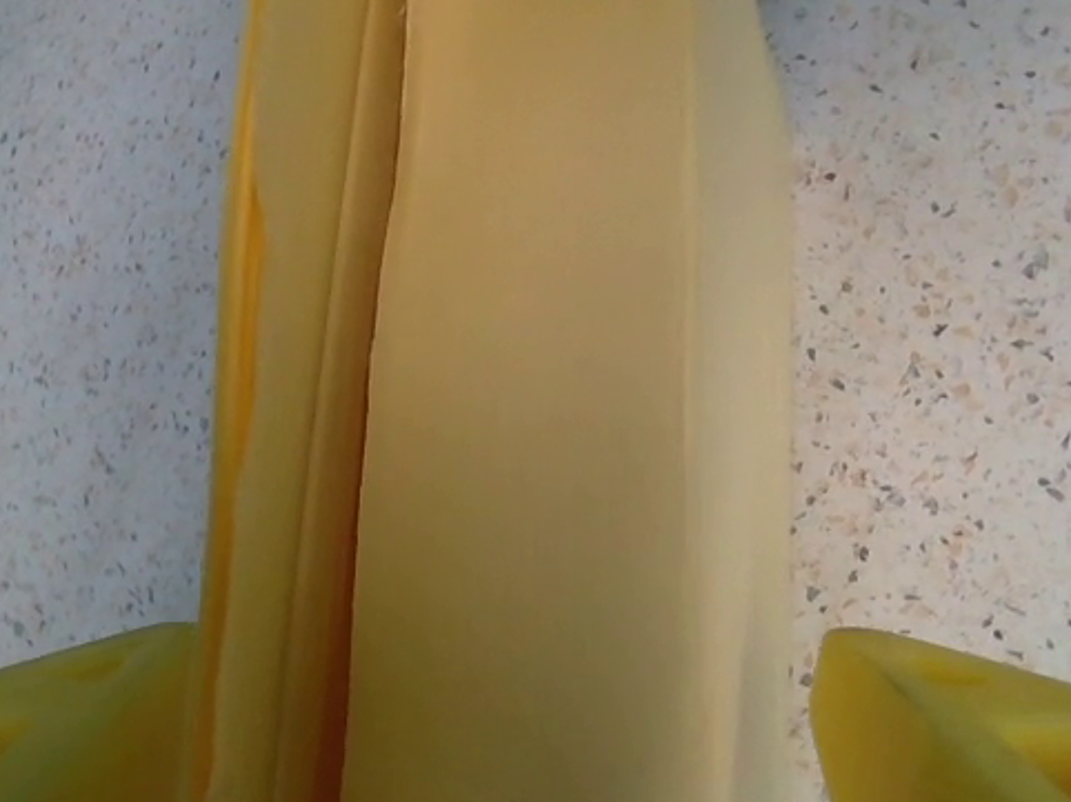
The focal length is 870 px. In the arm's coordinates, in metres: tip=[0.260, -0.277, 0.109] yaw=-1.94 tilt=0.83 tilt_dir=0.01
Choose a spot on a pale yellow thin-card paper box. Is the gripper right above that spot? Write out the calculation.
Pale yellow thin-card paper box: pixel (547, 378)
Going straight down, the gripper lands at: (513, 672)
Error right in the image ≈ 0.006 m
Error up in the image ≈ 0.031 m
Image right, in the arm's axes = (cos(yaw), sin(yaw)) = (cos(-1.94), sin(-1.94)) = (-0.361, -0.933)
Image up, in the arm's axes = (-sin(yaw), cos(yaw)) = (0.933, -0.361)
Move = error right * image right + error up * image up = 0.006 * (-0.361, -0.933) + 0.031 * (0.933, -0.361) = (0.027, -0.017) m
New position = tip + move = (0.260, -0.277) + (0.027, -0.017) = (0.287, -0.294) m
Distance to move = sqrt(0.027^2 + (-0.017)^2) = 0.032 m
Lined up (within 0.02 m)? 0.032 >= 0.02, so no
